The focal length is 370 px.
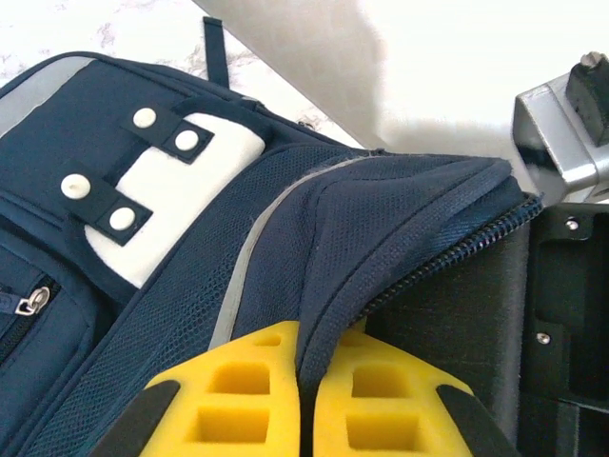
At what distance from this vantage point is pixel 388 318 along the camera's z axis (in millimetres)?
96

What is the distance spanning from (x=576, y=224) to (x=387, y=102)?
15.77 inches

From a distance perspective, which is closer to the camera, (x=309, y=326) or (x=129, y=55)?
(x=309, y=326)

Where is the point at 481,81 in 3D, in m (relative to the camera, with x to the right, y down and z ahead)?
(0.183, -0.150, 0.380)

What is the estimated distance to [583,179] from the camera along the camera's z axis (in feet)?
0.409

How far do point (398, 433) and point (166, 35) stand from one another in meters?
0.511

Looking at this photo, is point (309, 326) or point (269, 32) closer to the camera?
point (309, 326)

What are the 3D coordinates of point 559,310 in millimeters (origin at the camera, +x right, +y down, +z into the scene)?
(66, 22, 95)

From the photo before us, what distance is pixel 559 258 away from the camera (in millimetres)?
97

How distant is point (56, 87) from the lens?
0.860 ft

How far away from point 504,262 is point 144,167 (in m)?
0.200

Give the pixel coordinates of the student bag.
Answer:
(285, 238)

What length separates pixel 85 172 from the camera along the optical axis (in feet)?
0.711

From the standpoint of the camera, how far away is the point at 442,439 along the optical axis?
0.164ft

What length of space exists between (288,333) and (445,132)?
1.375 ft

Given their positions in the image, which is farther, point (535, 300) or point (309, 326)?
point (535, 300)

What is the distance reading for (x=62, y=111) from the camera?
0.823 ft

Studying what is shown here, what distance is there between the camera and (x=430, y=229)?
0.076 metres
